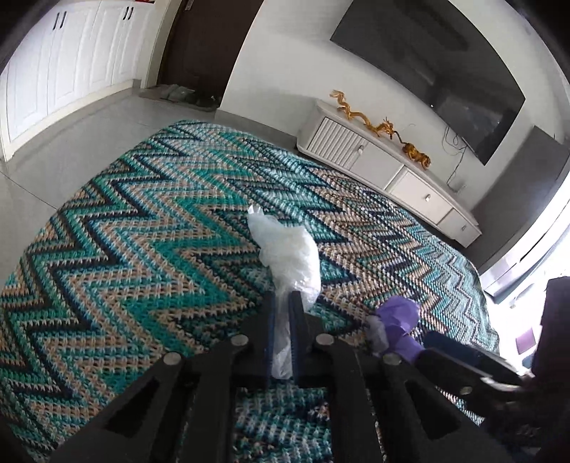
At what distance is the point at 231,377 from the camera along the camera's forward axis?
0.201 ft

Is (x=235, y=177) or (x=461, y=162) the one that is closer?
(x=235, y=177)

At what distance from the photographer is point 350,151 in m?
1.146

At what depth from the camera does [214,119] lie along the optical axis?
1259 millimetres

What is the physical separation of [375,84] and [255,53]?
0.776 metres

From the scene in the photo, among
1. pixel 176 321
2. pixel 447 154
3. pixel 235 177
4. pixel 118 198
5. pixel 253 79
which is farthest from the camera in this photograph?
pixel 447 154

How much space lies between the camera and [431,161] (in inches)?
53.32

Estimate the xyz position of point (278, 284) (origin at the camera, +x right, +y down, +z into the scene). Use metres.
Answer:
(-0.002, 0.025, 0.122)

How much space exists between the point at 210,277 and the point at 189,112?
1.609 meters

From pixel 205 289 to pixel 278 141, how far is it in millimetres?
1366

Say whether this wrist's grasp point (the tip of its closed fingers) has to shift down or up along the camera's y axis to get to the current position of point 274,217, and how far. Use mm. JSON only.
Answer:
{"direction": "up", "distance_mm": 53}

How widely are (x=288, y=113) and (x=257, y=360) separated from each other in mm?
1496

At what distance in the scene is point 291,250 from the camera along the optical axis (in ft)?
0.424

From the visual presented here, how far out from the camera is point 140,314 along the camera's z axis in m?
0.093

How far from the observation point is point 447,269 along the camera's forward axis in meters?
0.262

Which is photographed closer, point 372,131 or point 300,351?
point 300,351

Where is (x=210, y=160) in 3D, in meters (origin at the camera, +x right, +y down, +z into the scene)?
(-0.070, -0.078, 0.197)

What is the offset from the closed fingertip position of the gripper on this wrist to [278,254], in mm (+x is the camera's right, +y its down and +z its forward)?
(-2, -26, 0)

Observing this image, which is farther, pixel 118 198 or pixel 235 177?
pixel 235 177

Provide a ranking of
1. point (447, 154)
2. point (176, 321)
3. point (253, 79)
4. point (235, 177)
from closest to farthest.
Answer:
point (176, 321), point (235, 177), point (253, 79), point (447, 154)

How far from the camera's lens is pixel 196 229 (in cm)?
14.2

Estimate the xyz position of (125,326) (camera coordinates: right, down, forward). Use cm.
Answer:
(-8.0, 4.5, 8.5)

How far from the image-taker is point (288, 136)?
1.377m

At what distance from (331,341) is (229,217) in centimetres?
11.5

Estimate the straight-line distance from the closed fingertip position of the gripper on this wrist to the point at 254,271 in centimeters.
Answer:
2.4

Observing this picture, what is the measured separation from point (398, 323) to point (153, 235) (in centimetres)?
17.3

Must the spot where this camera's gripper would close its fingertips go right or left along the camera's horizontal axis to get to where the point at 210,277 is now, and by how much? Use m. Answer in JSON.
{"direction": "left", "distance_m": 0.042}
